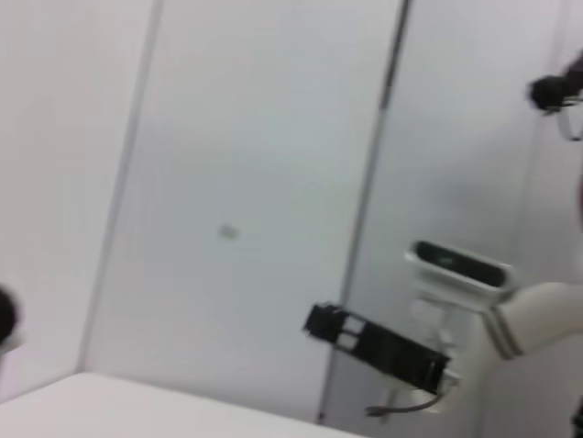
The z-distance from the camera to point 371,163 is 57in.
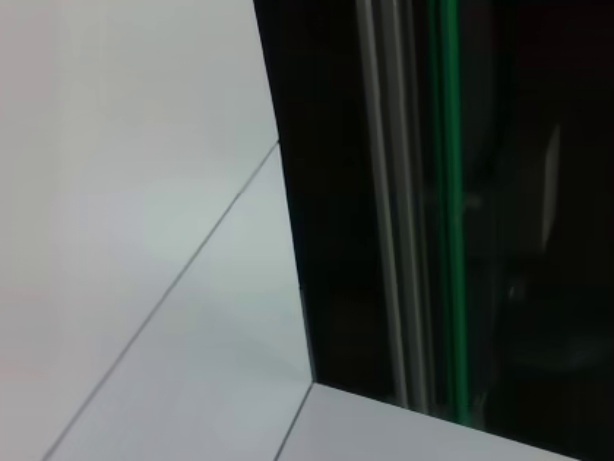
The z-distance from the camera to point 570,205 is 110in.
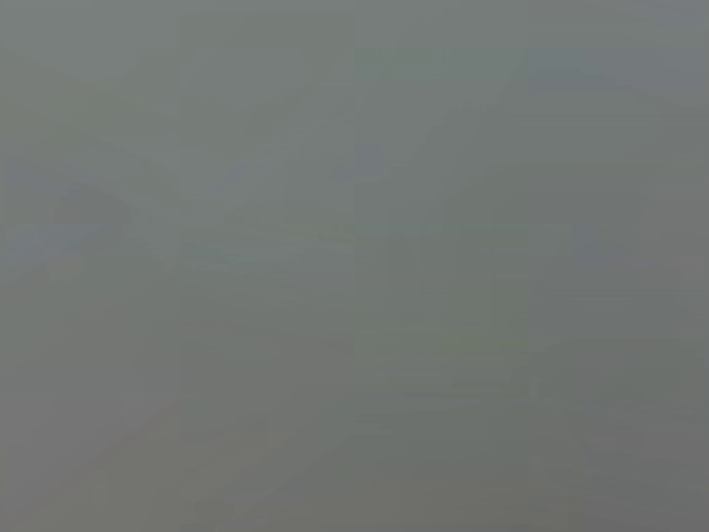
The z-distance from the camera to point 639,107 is 21in.
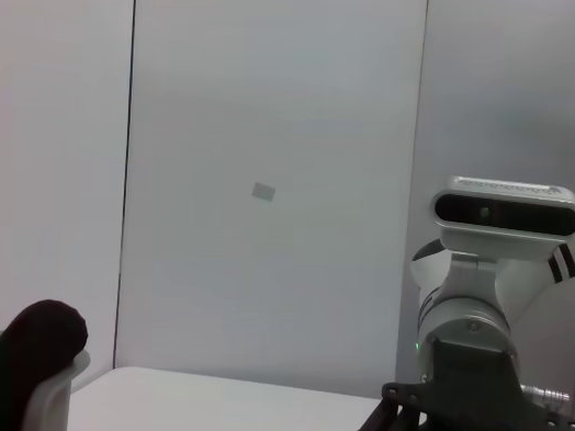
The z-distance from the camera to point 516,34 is 55in.
